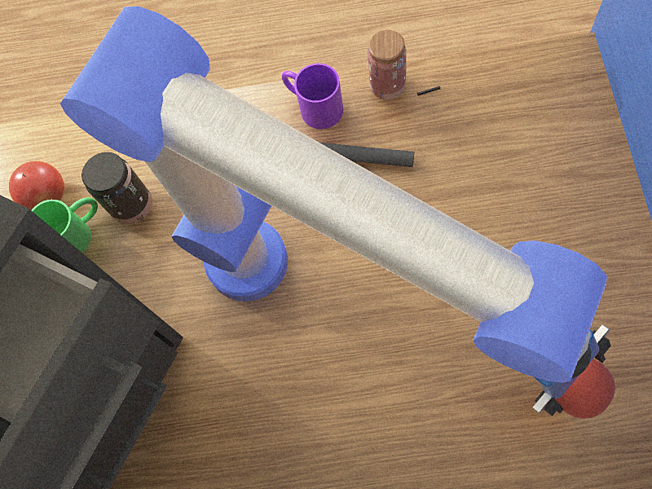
How far is the jar at pixel column 116, row 187 from where the picture was taken (centimeters)? Format: JSON
Answer:
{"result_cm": 106.3}
Can you estimate how far the jar at pixel column 116, row 187 is from the mug at pixel column 317, row 88 (centimeters)? Format: JSON
Answer:
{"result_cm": 37.2}
Depth comparison between the mug at pixel column 317, row 88 and the surface at column 601, row 312: which is farther? Format: JSON
Answer:
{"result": "mug at pixel column 317, row 88"}
Report the depth value at the surface at column 337, row 455. [centimeters] Format: JSON
Answer:
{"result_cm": 101.3}
In this picture, how far from the camera is the surface at column 152, row 303 (centimeters)? Format: JSON
Answer:
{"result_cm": 112.0}
How far is the surface at column 567, row 322 from me, looking through this camera (centimeters)? Format: JSON
Answer:
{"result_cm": 65.7}
What's the camera's distance to the surface at column 200, row 282 (centimeters)? Format: JSON
Answer:
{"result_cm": 112.5}
How far is the surface at column 40, row 170 from where the picture was taken (centimeters)? Format: JSON
Answer:
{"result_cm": 114.0}
